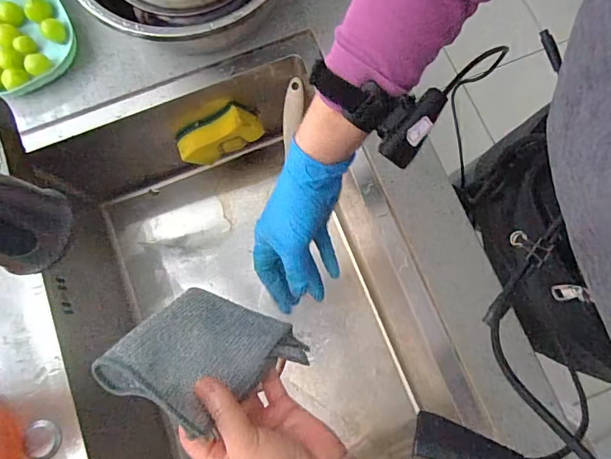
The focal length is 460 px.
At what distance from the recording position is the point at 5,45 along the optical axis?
505mm

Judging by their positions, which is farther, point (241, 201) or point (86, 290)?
point (241, 201)

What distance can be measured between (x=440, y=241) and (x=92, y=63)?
1.468 ft

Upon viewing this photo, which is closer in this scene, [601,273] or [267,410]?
[601,273]

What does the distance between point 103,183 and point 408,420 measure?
0.554m

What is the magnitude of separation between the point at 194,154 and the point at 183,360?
331 millimetres

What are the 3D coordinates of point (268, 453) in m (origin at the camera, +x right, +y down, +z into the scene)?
(-0.024, 0.148, 0.316)

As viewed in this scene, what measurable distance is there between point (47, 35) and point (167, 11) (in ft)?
0.520

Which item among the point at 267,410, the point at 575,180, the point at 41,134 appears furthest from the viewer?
the point at 41,134

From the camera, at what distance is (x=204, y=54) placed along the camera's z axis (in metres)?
0.523

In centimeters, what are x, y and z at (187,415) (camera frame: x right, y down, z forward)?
(-8.1, 12.7, 32.5)

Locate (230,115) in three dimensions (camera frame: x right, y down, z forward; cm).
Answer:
(-9.7, -14.9, 59.2)

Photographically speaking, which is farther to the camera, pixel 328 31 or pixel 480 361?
pixel 328 31

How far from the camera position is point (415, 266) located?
19.07 inches

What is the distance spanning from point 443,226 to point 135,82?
38.6 cm

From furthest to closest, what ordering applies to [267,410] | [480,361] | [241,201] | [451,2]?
[241,201], [480,361], [267,410], [451,2]

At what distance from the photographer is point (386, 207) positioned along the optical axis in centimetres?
49.5

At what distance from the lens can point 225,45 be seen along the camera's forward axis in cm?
52.3

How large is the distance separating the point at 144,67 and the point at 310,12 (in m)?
0.207

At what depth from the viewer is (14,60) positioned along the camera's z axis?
50.5 centimetres

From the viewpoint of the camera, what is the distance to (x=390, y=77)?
1.114 ft

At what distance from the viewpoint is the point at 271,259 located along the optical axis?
0.446m

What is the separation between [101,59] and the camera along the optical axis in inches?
20.91
